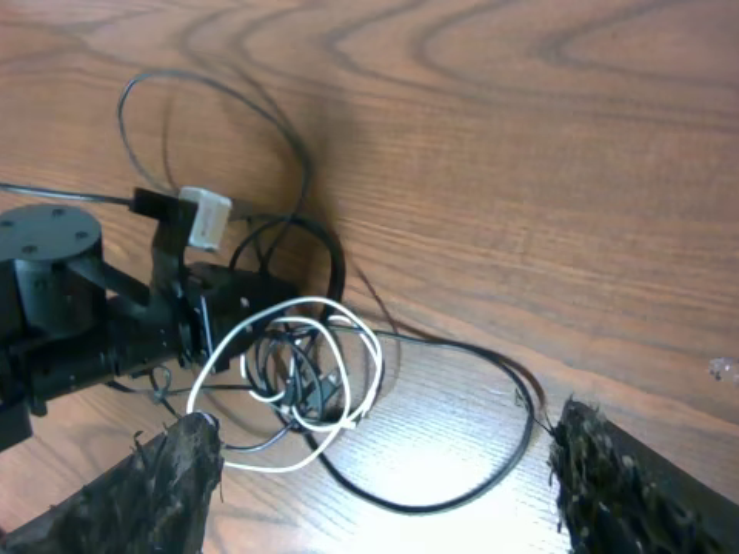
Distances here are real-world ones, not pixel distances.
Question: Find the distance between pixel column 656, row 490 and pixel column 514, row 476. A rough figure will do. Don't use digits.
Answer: thirteen inches

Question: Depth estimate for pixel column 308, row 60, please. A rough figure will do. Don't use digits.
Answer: eighteen inches

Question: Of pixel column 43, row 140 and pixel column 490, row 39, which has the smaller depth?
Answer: pixel column 490, row 39

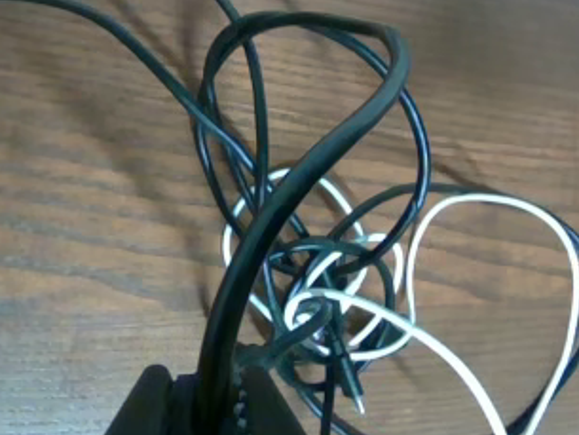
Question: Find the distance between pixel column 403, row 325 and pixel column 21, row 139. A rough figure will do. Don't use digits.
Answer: eight inches

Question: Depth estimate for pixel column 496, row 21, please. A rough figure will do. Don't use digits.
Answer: fifteen inches

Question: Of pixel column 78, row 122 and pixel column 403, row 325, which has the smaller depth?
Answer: pixel column 78, row 122

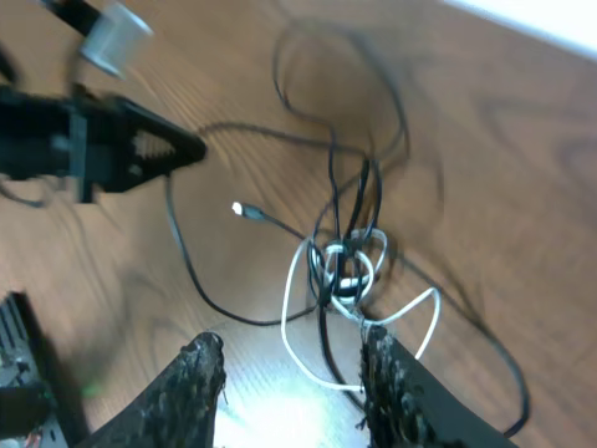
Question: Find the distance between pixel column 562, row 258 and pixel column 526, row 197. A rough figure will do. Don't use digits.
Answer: three inches

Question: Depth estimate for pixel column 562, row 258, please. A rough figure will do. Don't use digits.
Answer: fifteen inches

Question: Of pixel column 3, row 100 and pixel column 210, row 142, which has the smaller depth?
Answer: pixel column 3, row 100

